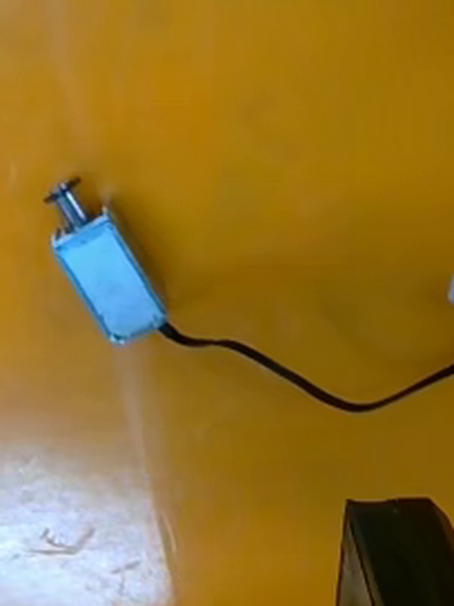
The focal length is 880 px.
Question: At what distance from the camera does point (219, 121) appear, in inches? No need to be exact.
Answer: about 6 in

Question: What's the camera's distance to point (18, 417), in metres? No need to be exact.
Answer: about 0.17 m

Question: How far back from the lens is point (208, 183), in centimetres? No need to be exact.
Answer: about 15 cm

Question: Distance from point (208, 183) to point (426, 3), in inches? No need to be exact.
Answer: about 2 in

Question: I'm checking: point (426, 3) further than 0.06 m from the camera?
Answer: yes

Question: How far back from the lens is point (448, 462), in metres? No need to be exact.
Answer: about 0.18 m

